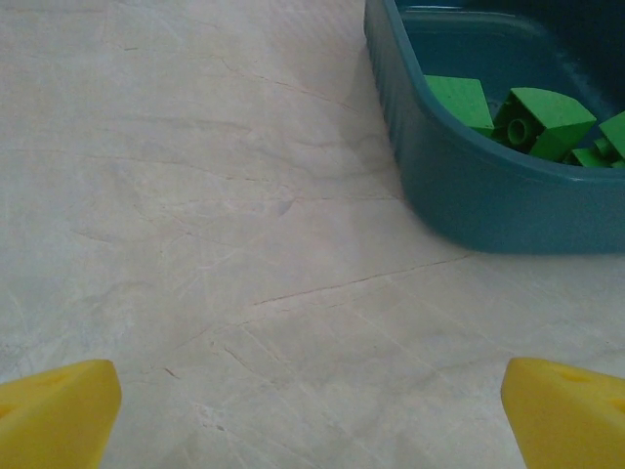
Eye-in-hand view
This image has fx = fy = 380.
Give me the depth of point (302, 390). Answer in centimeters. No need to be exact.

14

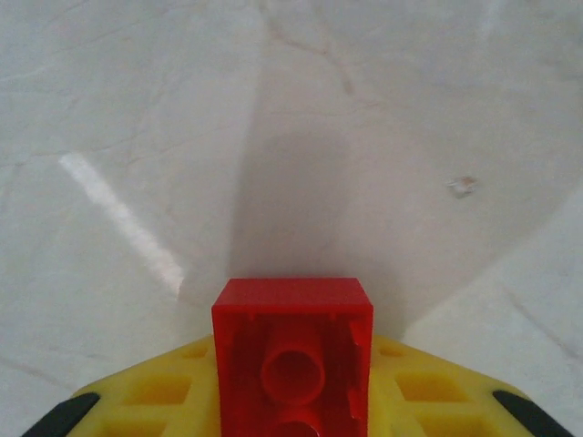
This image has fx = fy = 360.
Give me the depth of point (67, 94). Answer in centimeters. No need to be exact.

9

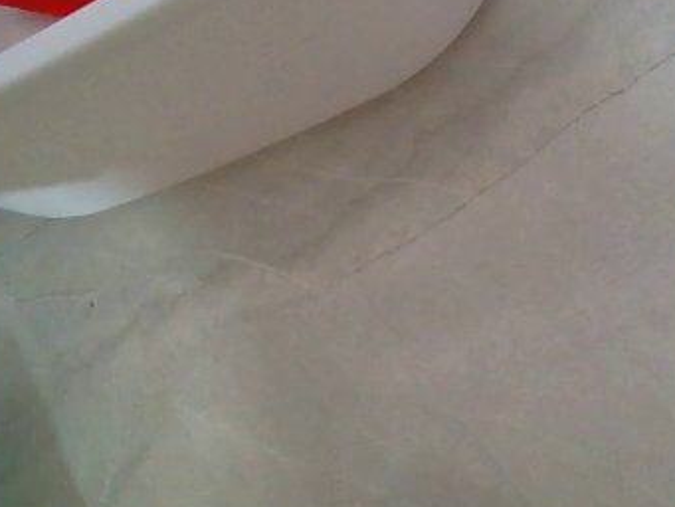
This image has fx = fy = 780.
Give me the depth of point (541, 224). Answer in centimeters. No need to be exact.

14

